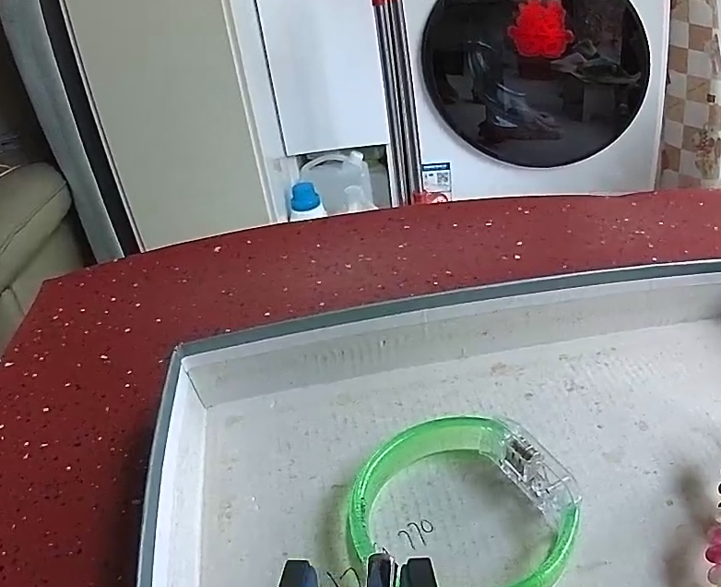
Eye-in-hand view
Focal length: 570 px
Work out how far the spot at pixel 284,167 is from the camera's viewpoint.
1188 millimetres
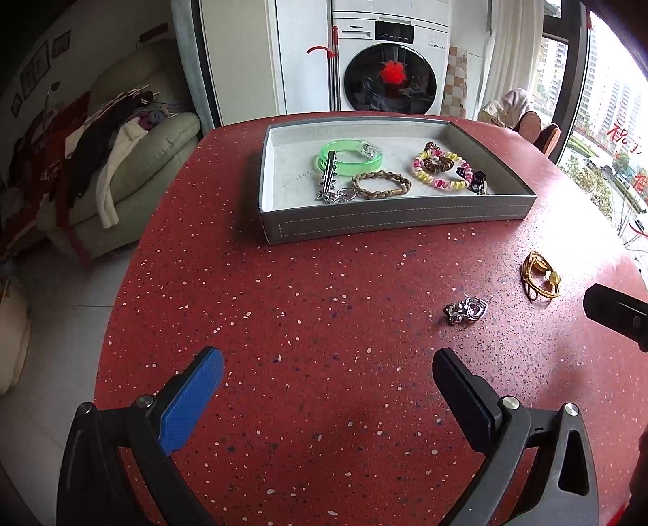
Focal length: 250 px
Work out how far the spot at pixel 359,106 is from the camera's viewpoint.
1077 millimetres
